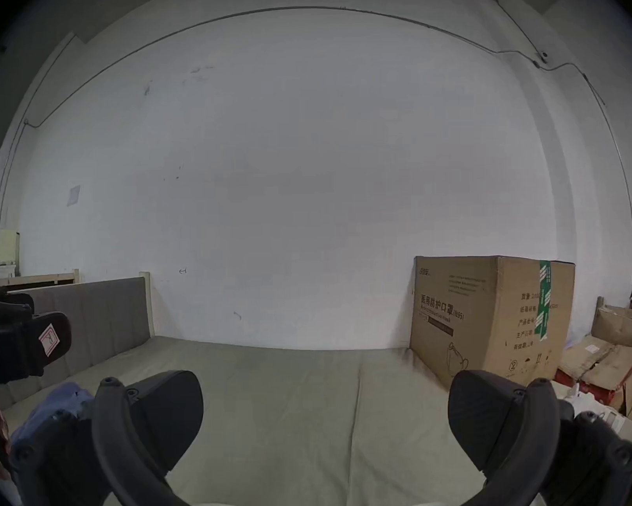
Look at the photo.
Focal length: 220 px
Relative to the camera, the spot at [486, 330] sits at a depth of 50.5 centimeters.
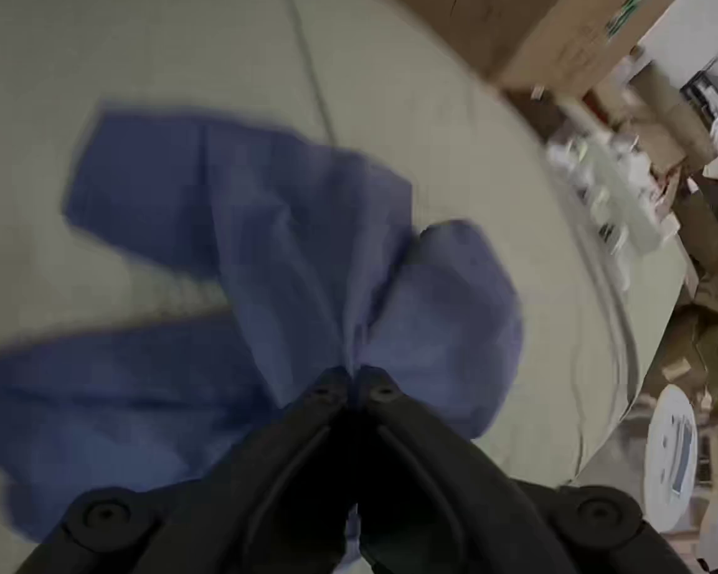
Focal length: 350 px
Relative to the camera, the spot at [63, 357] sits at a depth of 19.2 centimeters.
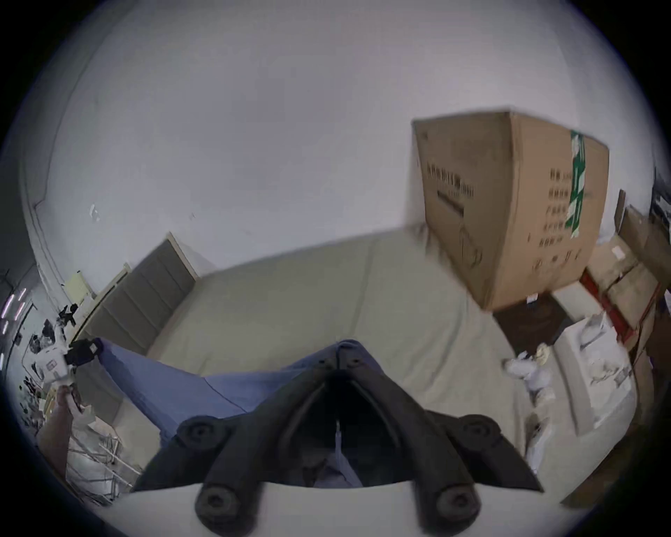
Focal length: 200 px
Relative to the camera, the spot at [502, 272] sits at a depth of 38.4 centimeters.
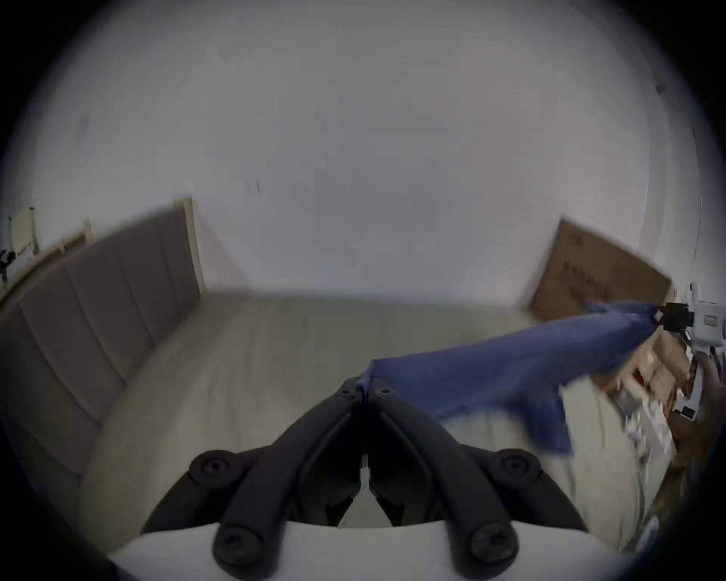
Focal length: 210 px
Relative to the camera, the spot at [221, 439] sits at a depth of 27.8 centimeters.
